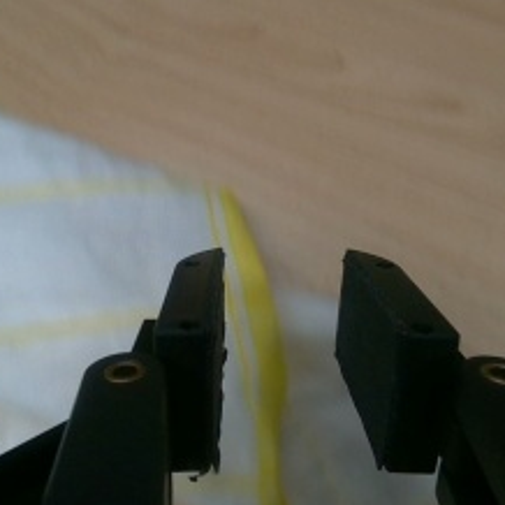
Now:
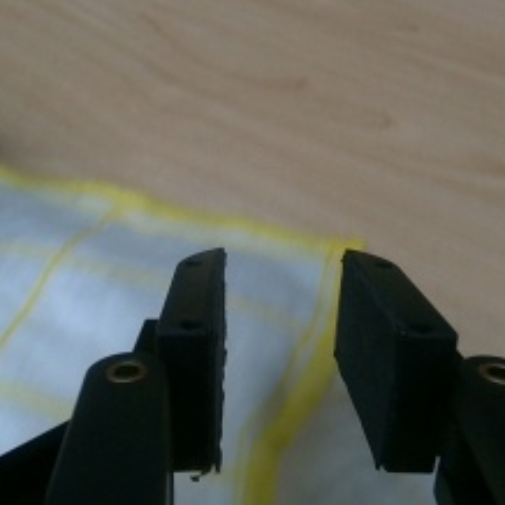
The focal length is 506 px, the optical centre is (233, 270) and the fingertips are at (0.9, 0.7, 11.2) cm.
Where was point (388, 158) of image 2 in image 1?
[339, 100]
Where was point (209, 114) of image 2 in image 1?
[163, 65]
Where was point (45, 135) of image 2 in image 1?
out of view
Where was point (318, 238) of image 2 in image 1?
[268, 181]
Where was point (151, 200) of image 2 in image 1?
[104, 152]
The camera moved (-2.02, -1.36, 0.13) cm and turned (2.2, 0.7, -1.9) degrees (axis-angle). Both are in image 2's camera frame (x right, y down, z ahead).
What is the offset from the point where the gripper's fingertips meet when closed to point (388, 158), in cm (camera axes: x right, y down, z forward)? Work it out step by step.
Match in image 1: (339, 100)
Lens distortion: small
With the camera's turn undone = (339, 100) rotated by (-2.2, -0.7, 1.9) degrees = (337, 125)
Shift in x = 337 - 388 = -51 px
Pixels from centre = 337 - 233 = 104 px
Depth = (focal length * move right - pixels from centre * move ahead) / shift = (506 * (-2.02) - 104 * 0.13) / (-51) = (-1022.12 - 13.52) / (-51) = -1035.64 / (-51) = 20.3 cm
Right of the camera = (x - centre x) * depth / focal length = (388 - 233) * 20.3 / 506 = 6.2 cm
Down from the camera = (y - centre y) * depth / focal length = (158 - 270) * 20.3 / 506 = -4.5 cm
From the fingertips = (right, down, depth) - fingertips = (6.2, -4.5, 20.3) - (0.9, 0.7, 11.2) = (5.3, -5.2, 9.1) cm
Would closing now pinch that exact spot? no
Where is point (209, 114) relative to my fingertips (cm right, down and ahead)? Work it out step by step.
Match in image 1: (163, 65)
Lens distortion: small
With the camera's turn undone = (163, 65) rotated by (-2.2, -0.7, 1.9) degrees = (164, 85)
Shift in x = 164 - 209 = -45 px
Pixels from centre = 164 - 233 = -69 px
Depth = (focal length * move right - pixels from centre * move ahead) / shift = (506 * (-2.02) - (-69) * 0.13) / (-45) = (-1022.12 - (-8.97)) / (-45) = -1013.15 / (-45) = 22.5 cm
Right of the camera = (x - centre x) * depth / focal length = (209 - 233) * 22.5 / 506 = -1.1 cm
Down from the camera = (y - centre y) * depth / focal length = (114 - 270) * 22.5 / 506 = -6.9 cm
From the fingertips = (right, down, depth) - fingertips = (-1.1, -6.9, 22.5) - (0.9, 0.7, 11.2) = (-2.0, -7.6, 11.3) cm
Would closing now pinch that exact spot? no
